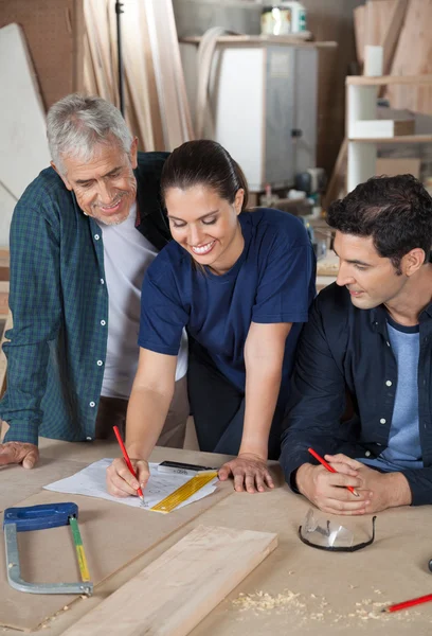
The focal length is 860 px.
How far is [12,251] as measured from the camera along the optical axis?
2.18m

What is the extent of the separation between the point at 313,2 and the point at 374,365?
599cm

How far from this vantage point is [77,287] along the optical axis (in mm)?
2242

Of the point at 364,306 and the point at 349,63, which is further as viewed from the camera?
the point at 349,63

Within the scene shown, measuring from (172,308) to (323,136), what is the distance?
5873mm

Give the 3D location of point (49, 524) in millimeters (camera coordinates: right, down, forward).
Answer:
(-332, 410, 1713)

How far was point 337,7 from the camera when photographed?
7562 mm

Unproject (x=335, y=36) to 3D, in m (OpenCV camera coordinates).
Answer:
(1.05, -2.48, 7.58)

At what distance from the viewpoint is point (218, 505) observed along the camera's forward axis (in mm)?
1827

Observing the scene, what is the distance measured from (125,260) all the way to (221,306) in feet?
1.31

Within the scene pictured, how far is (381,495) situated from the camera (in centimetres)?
179

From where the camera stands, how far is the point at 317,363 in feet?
6.70

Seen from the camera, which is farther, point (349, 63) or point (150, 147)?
point (349, 63)

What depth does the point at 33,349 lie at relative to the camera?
2184 millimetres

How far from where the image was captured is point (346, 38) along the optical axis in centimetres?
774

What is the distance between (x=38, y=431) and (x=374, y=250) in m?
1.06

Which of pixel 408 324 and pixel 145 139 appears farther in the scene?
pixel 145 139

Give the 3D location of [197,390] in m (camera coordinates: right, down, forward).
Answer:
(-0.05, 0.21, 2.49)

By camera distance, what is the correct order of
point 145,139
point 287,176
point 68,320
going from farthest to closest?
point 287,176 → point 145,139 → point 68,320

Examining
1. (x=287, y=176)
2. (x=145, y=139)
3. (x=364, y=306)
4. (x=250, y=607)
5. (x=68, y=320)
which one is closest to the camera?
(x=250, y=607)

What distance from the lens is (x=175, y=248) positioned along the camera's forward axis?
6.85ft

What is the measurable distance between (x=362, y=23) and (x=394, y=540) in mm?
6576

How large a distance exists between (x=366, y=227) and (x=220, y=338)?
1.74 ft
